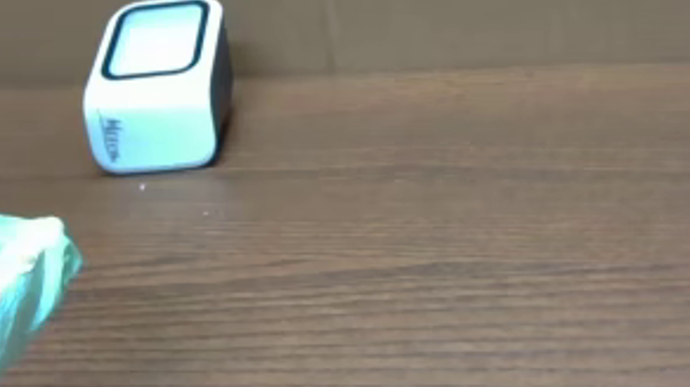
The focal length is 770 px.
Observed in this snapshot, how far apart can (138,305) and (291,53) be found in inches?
11.96

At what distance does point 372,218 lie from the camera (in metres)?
0.458

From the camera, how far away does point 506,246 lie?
420 mm

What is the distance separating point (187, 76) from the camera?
51.7cm

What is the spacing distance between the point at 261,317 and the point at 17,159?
0.974 feet

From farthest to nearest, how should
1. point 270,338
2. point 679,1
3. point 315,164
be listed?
point 679,1 > point 315,164 > point 270,338

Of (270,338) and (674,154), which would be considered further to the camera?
(674,154)

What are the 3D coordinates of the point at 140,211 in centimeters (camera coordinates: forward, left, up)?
(50.0, 13.2, -1.1)

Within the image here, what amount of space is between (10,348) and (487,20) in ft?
1.488

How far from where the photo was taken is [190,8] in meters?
0.567

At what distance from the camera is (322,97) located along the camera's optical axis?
61.2cm

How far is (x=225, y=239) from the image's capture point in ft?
1.505

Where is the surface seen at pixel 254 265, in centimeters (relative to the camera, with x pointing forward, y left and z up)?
(43.4, 5.1, -3.9)

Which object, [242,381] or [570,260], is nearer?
[242,381]

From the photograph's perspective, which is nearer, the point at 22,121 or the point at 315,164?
the point at 315,164

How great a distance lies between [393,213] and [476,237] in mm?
55

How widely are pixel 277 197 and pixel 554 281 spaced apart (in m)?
0.185

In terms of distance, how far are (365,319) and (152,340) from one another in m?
0.107

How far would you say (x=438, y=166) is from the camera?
0.499 metres

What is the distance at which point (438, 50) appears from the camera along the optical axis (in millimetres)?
623

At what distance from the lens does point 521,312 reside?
37.6 centimetres

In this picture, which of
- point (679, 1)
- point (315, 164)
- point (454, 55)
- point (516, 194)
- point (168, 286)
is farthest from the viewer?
point (454, 55)

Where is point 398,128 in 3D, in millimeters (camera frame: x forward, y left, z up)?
(552, -38, 47)
